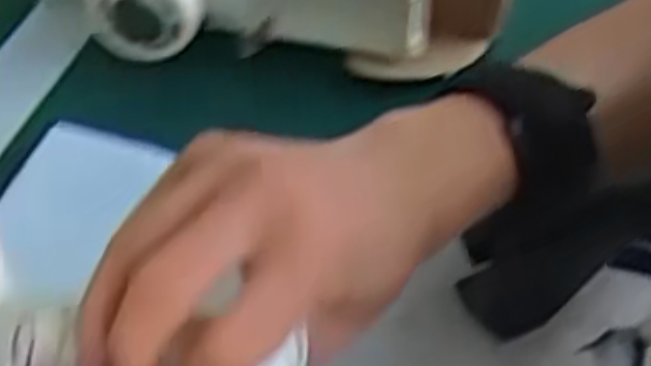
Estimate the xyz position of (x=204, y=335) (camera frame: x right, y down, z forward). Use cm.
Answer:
(-3.3, 4.2, 29.1)

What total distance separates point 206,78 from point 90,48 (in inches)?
2.38

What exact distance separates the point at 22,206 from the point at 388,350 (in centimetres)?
18.4

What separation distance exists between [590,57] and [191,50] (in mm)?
207

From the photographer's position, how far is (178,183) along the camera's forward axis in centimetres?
31.8

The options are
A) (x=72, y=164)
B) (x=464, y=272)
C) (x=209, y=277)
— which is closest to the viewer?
(x=209, y=277)

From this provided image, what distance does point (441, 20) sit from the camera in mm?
534

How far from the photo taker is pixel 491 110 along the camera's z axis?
1.253 feet

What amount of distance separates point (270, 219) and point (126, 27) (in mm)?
254

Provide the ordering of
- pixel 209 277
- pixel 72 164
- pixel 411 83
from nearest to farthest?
pixel 209 277 → pixel 72 164 → pixel 411 83

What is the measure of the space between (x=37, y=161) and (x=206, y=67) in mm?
107

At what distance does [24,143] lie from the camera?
1.625 feet

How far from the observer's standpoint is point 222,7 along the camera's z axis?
1.724 ft

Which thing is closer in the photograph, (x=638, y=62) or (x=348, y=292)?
(x=348, y=292)

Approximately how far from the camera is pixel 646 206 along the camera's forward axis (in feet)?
1.544

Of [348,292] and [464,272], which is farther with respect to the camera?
[464,272]

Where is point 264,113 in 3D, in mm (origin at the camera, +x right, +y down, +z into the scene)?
(-31, -35, 524)

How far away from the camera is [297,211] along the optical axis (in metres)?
0.299

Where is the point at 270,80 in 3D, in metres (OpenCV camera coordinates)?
(-0.028, -0.052, 0.537)

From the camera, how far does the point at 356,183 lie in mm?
322

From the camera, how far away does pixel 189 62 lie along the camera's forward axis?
535mm

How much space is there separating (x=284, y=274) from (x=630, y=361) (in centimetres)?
18.4

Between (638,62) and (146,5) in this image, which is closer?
(638,62)
